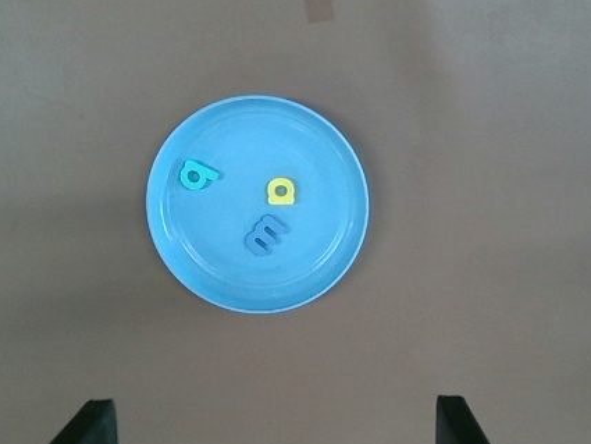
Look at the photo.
Calculate the distance from the blue plate at (309,226) to pixel (391,24). I need it in cm. Just the number.
Answer: 19.5
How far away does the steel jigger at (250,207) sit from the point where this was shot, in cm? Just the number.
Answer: Can't see any steel jigger.
